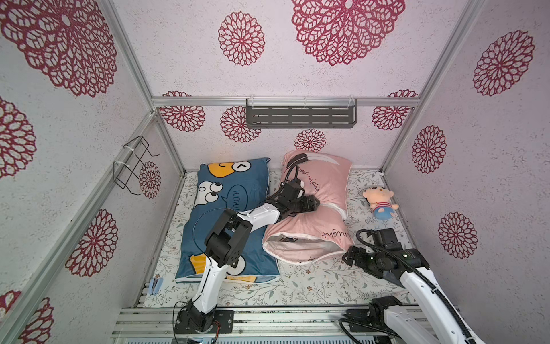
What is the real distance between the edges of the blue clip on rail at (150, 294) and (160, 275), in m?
0.070
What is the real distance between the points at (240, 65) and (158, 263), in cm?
88.1
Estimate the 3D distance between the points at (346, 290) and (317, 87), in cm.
84.4
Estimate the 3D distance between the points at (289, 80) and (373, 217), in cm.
73.4
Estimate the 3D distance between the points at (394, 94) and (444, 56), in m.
0.196
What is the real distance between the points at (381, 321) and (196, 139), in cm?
110.6
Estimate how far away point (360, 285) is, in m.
0.842
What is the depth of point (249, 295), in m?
0.818
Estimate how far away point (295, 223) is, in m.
0.882
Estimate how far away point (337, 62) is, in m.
0.843
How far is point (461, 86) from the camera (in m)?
0.774
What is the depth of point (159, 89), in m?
0.918
